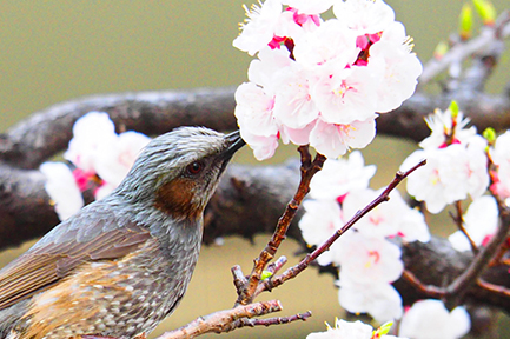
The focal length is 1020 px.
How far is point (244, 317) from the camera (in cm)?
36.8
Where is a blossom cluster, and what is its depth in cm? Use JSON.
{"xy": [481, 175], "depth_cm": 48.5}
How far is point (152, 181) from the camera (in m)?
0.490
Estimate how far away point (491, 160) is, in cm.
49.1
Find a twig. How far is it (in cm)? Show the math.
Location: (336, 234)
Edge pixels: (255, 294), (425, 160)
Span in the image = √((425 − 255)² + (294 − 160)²) = 216 px
Real span ≈ 8.0 cm
Depth = focal length × real span ÷ span in the image = 1020 × 8.0 ÷ 216 = 37.8 cm
